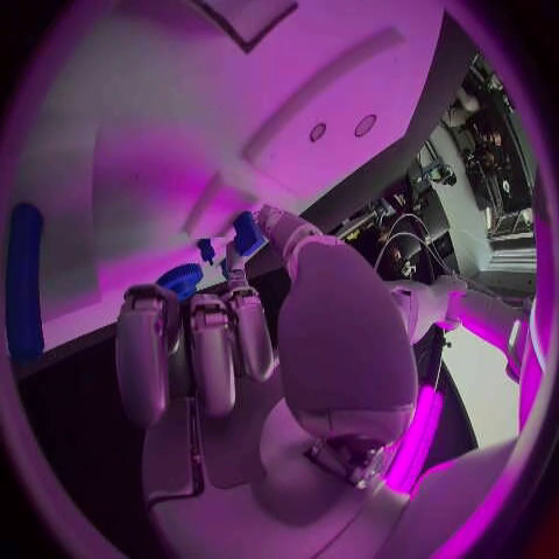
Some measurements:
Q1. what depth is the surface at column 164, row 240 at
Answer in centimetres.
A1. Around 10.1cm

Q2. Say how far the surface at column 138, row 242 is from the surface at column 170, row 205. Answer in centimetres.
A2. Around 3.4cm

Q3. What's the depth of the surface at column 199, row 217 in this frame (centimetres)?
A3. Around 9.7cm

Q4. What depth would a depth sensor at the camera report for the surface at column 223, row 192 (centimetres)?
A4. Around 9.1cm

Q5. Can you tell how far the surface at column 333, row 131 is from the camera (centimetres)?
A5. Around 8.5cm

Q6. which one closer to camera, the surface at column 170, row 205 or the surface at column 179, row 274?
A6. The surface at column 170, row 205

